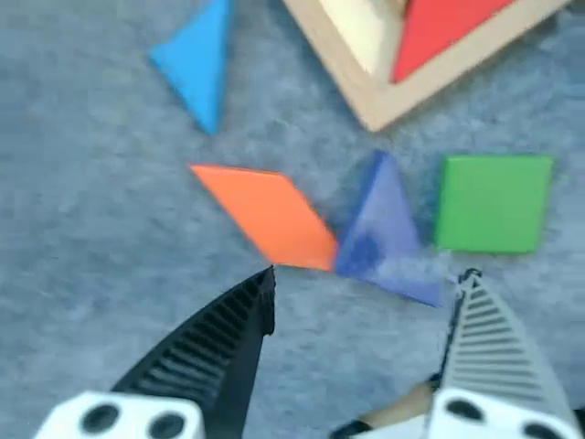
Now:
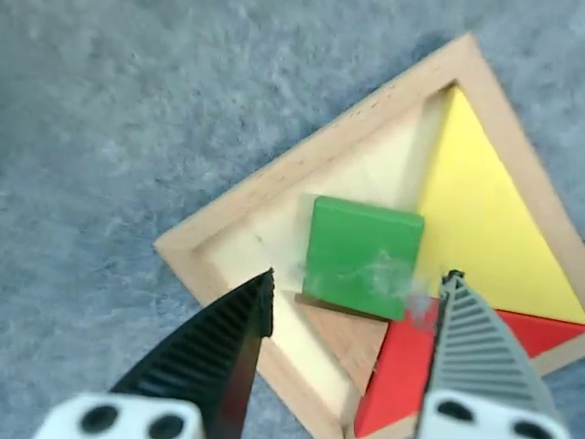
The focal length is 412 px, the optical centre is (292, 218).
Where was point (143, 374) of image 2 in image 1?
on the gripper
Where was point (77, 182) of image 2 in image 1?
out of view
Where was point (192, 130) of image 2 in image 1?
out of view
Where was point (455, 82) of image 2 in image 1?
out of view
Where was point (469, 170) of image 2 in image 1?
out of view
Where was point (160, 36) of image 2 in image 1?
out of view
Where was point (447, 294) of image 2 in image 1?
on the gripper
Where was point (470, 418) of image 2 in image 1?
on the gripper
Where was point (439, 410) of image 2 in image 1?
on the gripper
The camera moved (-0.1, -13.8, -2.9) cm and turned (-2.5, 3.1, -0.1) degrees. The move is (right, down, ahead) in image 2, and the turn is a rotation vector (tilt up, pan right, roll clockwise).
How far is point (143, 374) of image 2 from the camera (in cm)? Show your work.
In image 1: it moves with the camera, so can't triangulate
Depth by eye ≈ 8.5 cm
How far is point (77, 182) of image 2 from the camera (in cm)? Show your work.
In image 1: out of view, so can't triangulate
Depth by eye ≈ 14.8 cm
